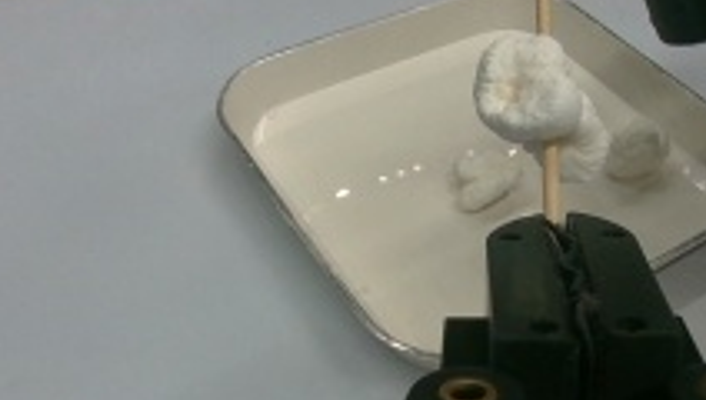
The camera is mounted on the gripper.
Estimate the true distance between the spot at pixel 647,138 and the shallow white tray at pixel 281,88. Measure in millimetres. Digits only.

135

In this picture, how far from the camera is the spot at pixel 141,221? Measure in millimetres. Digits only.

252

From this vantage point, how far off is the shallow white tray at pixel 281,88? Measure in millimetres. Digits only.

282

camera to the spot at pixel 397,208 distance pls
Measure in millimetres. Digits only.

245

Work out which of the spot at pixel 181,101 and the spot at pixel 647,138 is closer to the camera.

spot at pixel 647,138

